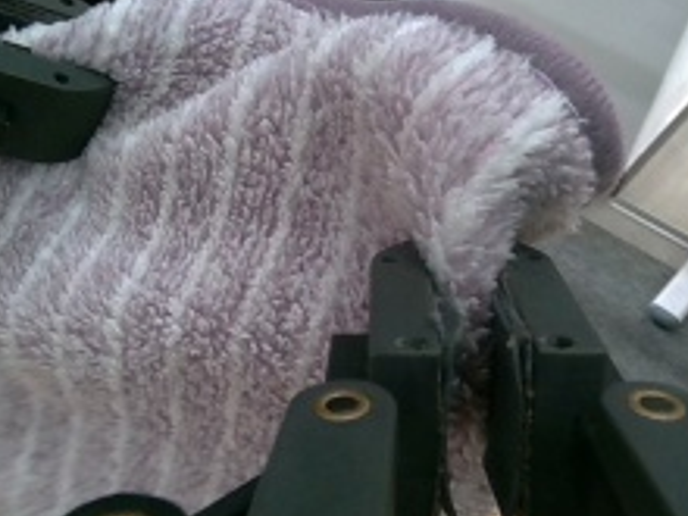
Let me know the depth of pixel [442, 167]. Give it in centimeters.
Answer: I'd say 9.6 centimeters.
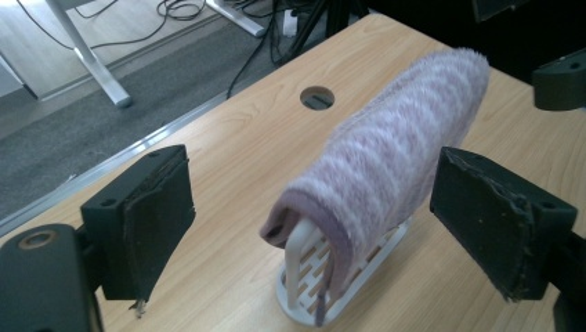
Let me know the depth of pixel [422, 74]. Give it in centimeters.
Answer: I'd say 17.8 centimeters.
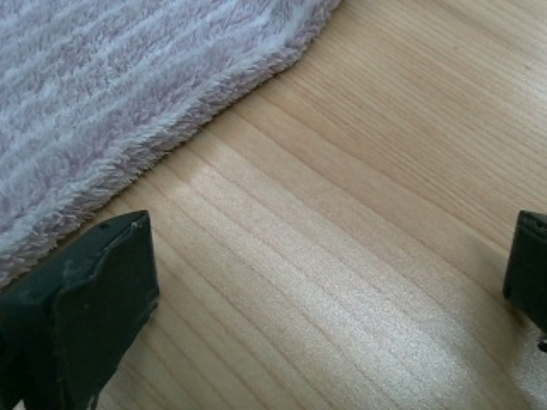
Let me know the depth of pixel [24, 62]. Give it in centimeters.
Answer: I'd say 12.9 centimeters.
